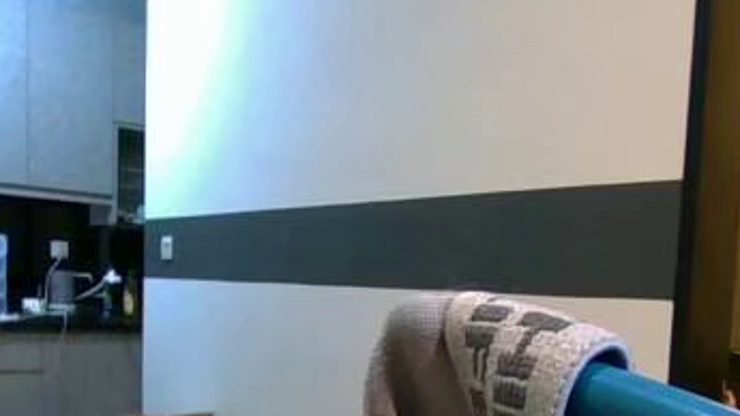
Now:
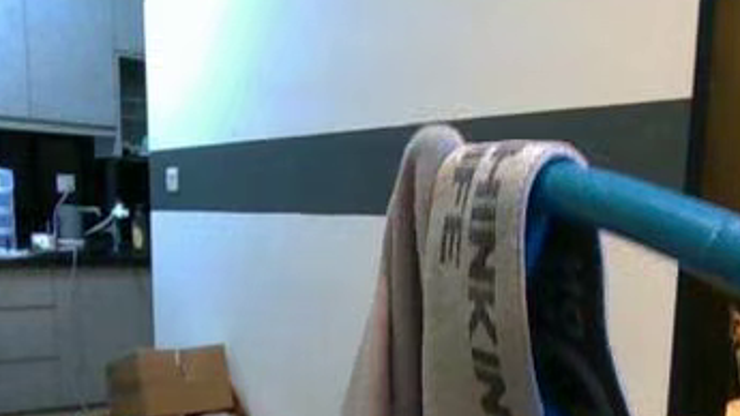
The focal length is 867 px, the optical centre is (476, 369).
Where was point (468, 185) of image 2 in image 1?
moved
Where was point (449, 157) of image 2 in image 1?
moved
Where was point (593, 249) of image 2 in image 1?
moved
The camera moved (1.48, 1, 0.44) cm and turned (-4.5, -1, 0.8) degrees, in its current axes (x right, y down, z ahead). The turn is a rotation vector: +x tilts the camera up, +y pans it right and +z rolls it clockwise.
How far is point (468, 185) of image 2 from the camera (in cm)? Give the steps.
In image 1: it moved, so can't triangulate
Estimated depth ~ 10.9 cm
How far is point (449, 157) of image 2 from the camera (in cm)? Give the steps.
In image 1: it moved, so can't triangulate
Estimated depth ~ 11.5 cm
